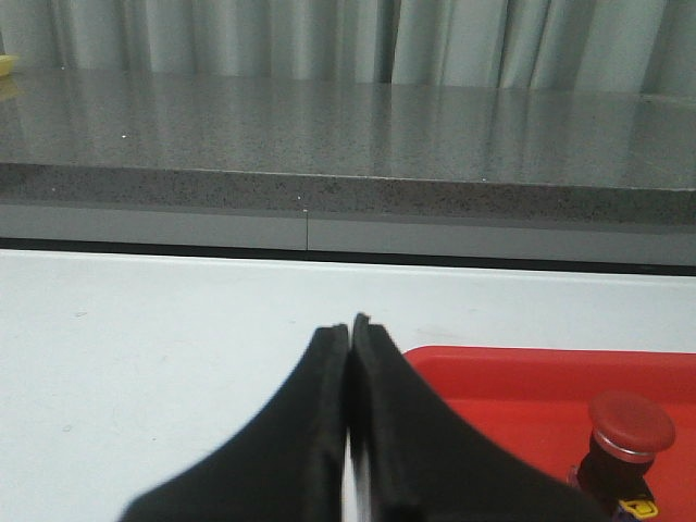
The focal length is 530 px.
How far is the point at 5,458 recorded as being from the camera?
12.75 inches

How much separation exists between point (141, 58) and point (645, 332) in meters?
1.021

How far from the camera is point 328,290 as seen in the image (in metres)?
0.517

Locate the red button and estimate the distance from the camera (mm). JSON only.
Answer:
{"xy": [629, 439], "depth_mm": 250}

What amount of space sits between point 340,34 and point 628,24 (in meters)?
0.550

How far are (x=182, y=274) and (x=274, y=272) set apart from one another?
0.299 ft

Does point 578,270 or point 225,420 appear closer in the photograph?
point 225,420

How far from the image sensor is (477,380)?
1.245 ft

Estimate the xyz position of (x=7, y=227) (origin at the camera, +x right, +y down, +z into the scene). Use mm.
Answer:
(-362, -10, 569)

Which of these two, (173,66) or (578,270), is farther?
(173,66)

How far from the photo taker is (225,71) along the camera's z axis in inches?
42.06

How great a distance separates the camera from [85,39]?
1052 millimetres

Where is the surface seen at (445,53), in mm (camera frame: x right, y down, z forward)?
(189, -359, 1052)

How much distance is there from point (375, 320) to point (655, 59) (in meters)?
0.929

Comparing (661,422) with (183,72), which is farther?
(183,72)

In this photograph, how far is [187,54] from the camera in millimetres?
1083

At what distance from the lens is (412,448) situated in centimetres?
7.0

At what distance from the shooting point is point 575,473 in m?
0.295
